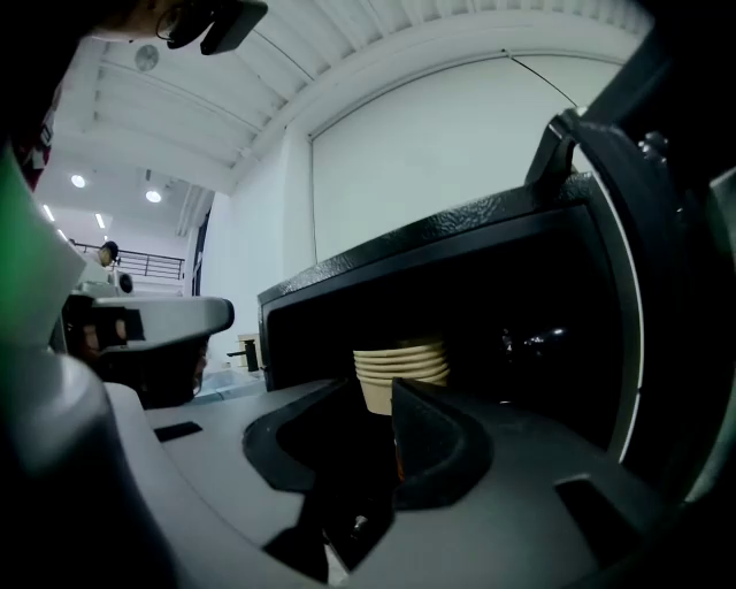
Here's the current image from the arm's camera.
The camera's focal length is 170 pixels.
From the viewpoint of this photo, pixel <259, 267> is 102.0 centimeters away.
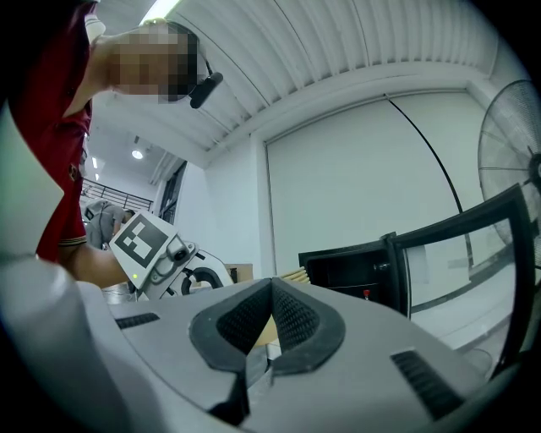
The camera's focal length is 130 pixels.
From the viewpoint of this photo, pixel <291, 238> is 121.0 centimeters away.
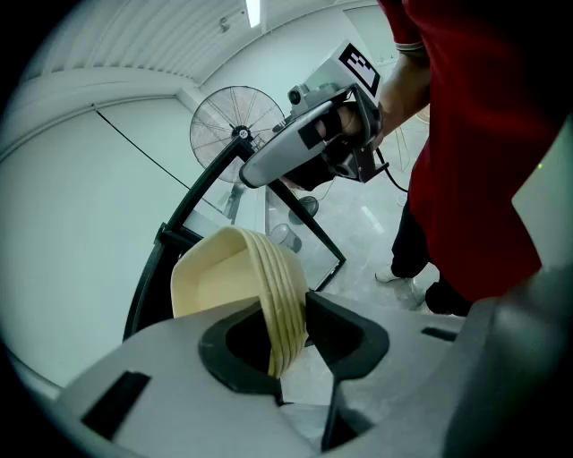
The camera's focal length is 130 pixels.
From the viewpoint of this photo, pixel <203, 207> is 41.1 centimeters away.
